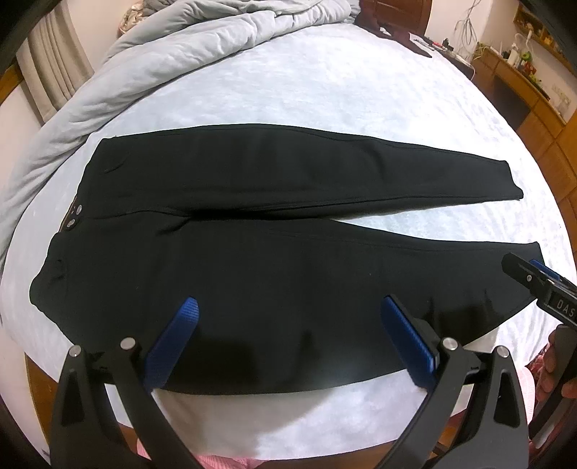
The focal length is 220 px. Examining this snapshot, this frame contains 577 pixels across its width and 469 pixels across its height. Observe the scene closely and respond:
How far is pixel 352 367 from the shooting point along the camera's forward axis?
196 millimetres

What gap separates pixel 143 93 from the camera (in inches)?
15.07

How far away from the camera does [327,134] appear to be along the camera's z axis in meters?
0.33

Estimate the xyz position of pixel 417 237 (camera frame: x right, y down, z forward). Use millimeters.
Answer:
(176, -4, 265)

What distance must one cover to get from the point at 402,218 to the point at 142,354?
32.7 centimetres

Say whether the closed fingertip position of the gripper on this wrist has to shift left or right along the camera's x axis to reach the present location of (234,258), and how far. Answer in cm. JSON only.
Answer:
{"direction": "left", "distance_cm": 5.8}

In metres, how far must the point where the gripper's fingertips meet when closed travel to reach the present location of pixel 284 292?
0.10

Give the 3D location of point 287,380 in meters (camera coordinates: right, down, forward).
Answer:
(0.000, 0.137, 0.189)

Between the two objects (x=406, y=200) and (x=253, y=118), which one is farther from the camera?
(x=253, y=118)

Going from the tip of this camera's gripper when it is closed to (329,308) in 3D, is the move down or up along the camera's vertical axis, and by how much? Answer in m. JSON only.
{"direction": "down", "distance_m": 0.035}

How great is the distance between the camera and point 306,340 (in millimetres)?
204

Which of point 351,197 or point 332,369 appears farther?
point 351,197

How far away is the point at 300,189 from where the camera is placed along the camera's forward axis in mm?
279

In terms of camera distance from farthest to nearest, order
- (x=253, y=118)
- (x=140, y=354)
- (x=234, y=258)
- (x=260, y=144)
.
(x=253, y=118)
(x=260, y=144)
(x=234, y=258)
(x=140, y=354)

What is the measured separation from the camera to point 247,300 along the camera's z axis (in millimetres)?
218

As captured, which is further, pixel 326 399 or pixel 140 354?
pixel 326 399

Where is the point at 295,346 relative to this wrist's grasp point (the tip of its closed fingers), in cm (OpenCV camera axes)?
(0.8, 6.9, 7.1)

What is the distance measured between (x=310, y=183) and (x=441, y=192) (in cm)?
22.6

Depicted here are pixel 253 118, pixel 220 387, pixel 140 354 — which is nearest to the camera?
pixel 140 354

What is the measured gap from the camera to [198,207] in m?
0.26

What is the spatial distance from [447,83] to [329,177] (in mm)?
844

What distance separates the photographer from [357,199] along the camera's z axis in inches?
11.04

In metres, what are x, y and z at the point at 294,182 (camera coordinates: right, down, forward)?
(0.009, -0.075, 0.283)

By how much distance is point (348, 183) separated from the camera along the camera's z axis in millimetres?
291

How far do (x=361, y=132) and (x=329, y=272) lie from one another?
0.965 feet

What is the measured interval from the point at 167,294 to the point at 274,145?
24.5cm

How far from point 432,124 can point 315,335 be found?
1.804ft
